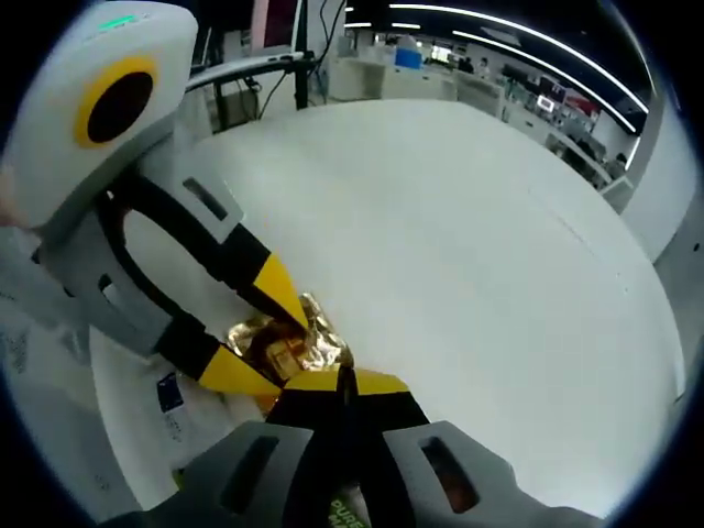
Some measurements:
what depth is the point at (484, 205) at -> 23.3 cm
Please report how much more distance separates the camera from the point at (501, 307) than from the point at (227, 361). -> 7.0 cm
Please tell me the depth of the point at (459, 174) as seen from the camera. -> 27.3 cm
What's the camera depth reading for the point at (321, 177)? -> 24.1 cm
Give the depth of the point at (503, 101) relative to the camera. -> 108.2 cm
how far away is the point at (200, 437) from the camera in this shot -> 8.7 cm
